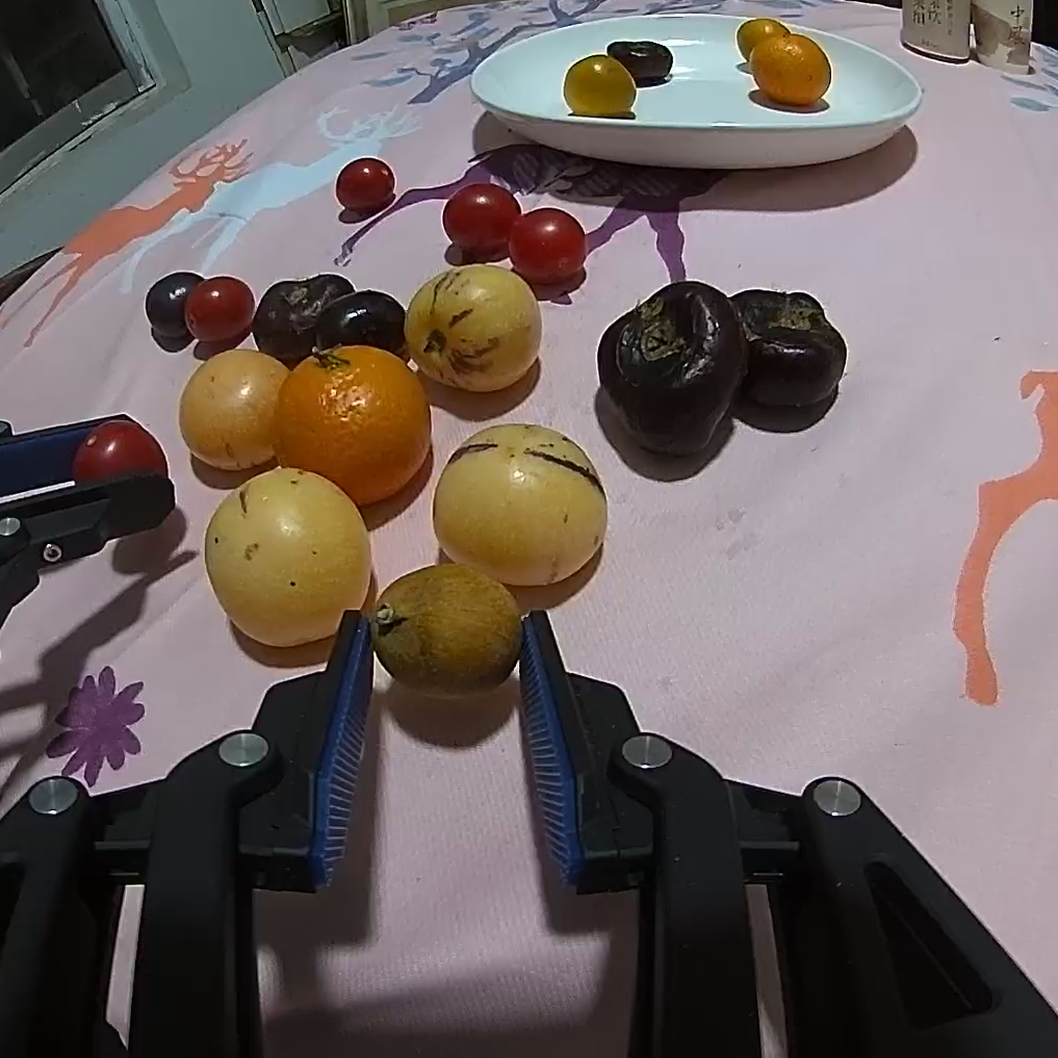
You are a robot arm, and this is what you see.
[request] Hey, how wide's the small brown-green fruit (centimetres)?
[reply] 2.7 centimeters
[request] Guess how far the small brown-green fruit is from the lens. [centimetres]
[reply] 11.1 centimeters
